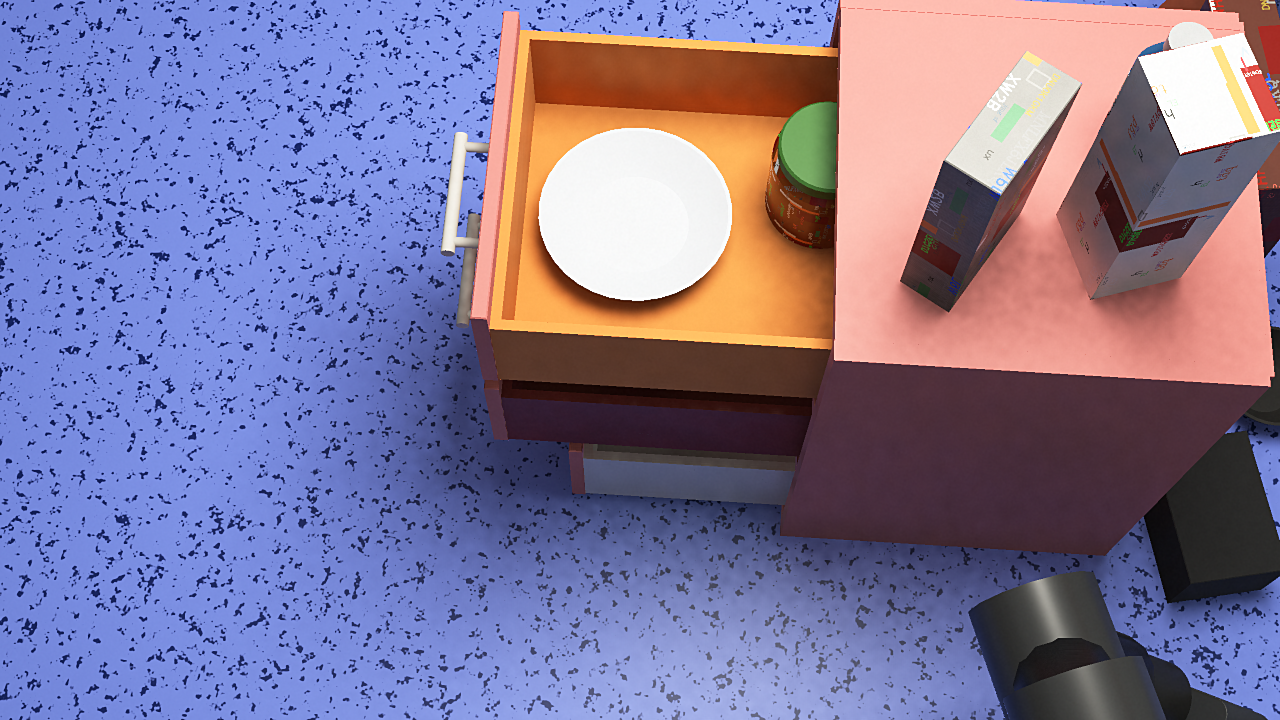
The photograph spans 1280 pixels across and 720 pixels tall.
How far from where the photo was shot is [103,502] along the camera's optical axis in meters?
1.577

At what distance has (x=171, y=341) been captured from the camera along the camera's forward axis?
164.0 centimetres

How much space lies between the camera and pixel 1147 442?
128.3 centimetres

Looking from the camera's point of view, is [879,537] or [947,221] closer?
[947,221]

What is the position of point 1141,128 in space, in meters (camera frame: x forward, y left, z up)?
(1.040, -0.310, 0.143)

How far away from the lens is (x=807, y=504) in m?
1.478

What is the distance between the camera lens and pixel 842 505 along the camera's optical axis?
4.836ft

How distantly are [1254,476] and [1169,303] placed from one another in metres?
0.407

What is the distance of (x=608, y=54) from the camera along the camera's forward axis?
1328mm

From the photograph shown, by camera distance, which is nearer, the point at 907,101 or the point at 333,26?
the point at 907,101

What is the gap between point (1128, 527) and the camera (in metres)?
1.482

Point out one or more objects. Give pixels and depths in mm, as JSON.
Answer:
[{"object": "plate", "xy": [635, 214], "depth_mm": 1360}]

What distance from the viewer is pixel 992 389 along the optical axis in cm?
120.2

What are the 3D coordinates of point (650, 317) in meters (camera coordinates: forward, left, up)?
(1.330, -0.008, 0.034)

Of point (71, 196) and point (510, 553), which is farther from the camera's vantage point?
point (71, 196)

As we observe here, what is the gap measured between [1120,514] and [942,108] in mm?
423

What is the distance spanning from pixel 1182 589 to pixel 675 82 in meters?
0.644

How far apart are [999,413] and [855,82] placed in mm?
268
